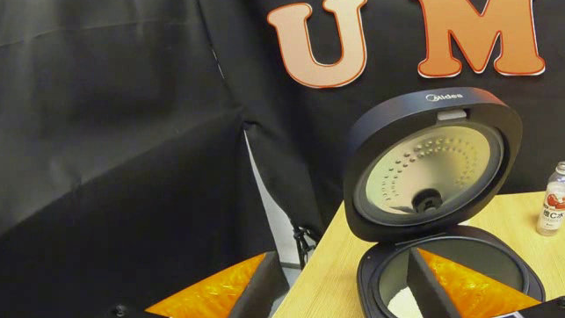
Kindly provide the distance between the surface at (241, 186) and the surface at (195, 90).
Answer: 18.4 inches
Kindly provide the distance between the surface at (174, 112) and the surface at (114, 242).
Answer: 18.3 inches
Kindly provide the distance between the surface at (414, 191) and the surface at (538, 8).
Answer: 25.2 inches
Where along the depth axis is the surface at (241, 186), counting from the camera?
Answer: 44.6 inches
